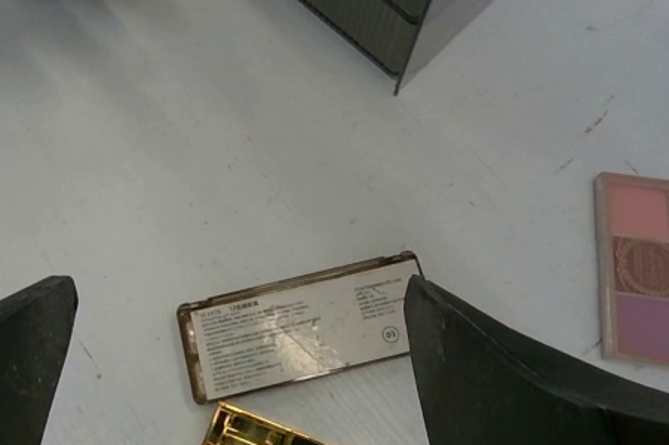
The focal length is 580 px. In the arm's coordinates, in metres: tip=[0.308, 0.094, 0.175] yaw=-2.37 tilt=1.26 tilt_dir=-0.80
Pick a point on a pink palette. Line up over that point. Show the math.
Pink palette: pixel (646, 272)
Spot straight below the gripper: (244, 372)
Gap right in the image ≈ 0.211 m
Gap up in the image ≈ 0.054 m
Image right, in the arm's axes = (cos(yaw), sin(yaw)) = (cos(-2.37), sin(-2.37)) = (-0.717, -0.697)
Image up, in the arm's axes = (-sin(yaw), cos(yaw)) = (0.697, -0.717)
Move = gap right · image right + gap up · image up = 0.211 · (-0.717, -0.697) + 0.054 · (0.697, -0.717) = (-0.114, -0.186) m
Goal = tip + move = (0.308, 0.094) + (-0.114, -0.186) = (0.194, -0.092) m
Length of the move = √((-0.114)² + (-0.186)²) = 0.218 m
Lined up before moving (within 0.02 m)? 0.218 ≥ 0.02, so no
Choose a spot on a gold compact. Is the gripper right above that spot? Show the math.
Gold compact: pixel (244, 436)
Spot straight below the gripper: (244, 372)
Gap right in the image ≈ 0.000 m
Gap up in the image ≈ -0.030 m
Image right, in the arm's axes = (cos(yaw), sin(yaw)) = (cos(-2.37), sin(-2.37)) = (-0.717, -0.697)
Image up, in the arm's axes = (-sin(yaw), cos(yaw)) = (0.697, -0.717)
Move = gap right · image right + gap up · image up = 0.000 · (-0.717, -0.697) + (-0.030) · (0.697, -0.717) = (-0.021, 0.022) m
Goal = tip + move = (0.308, 0.094) + (-0.021, 0.022) = (0.287, 0.116) m
Length of the move = √((-0.021)² + 0.022²) = 0.030 m
Lined up (within 0.02 m)? 0.030 ≥ 0.02, so no
